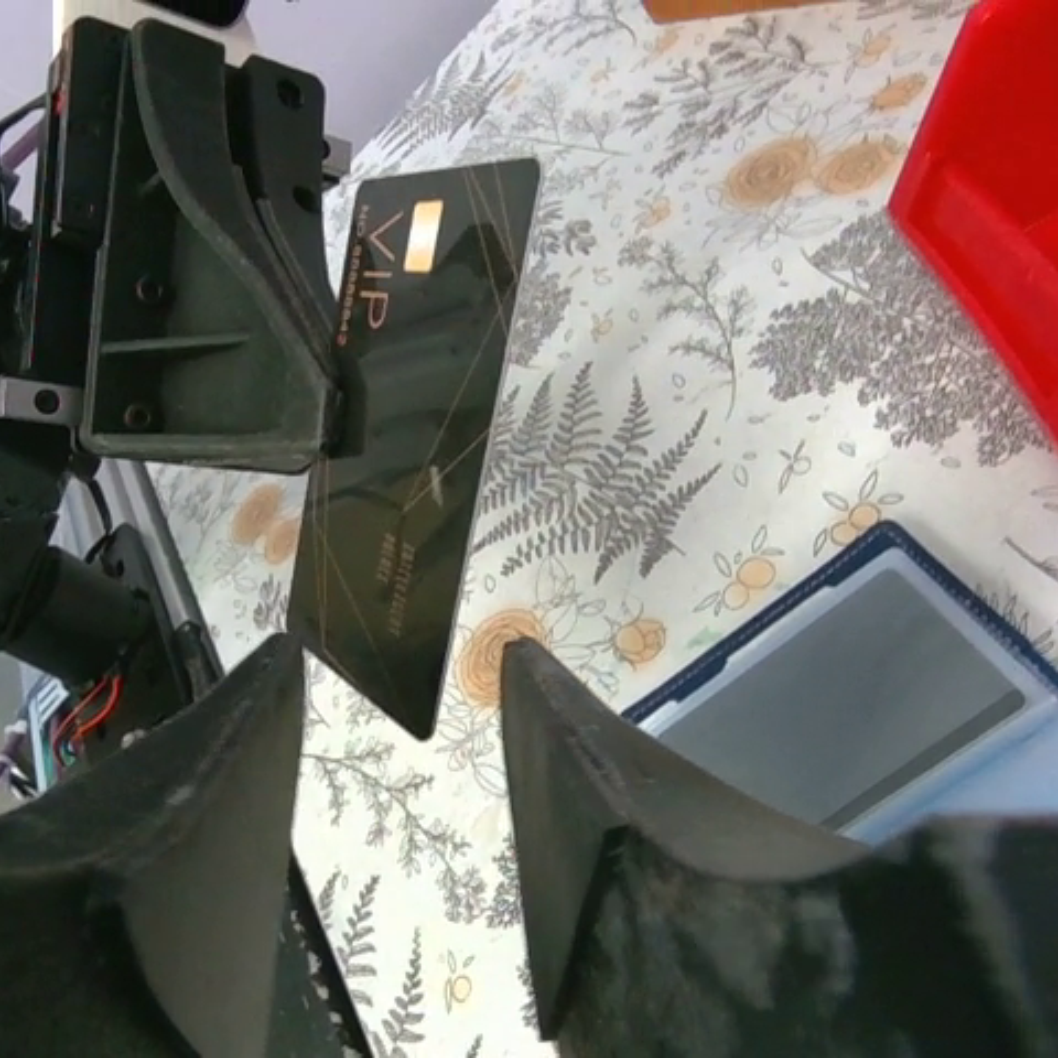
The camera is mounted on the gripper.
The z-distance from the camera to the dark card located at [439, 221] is 6.0 in.
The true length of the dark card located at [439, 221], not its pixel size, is 3.3 in.
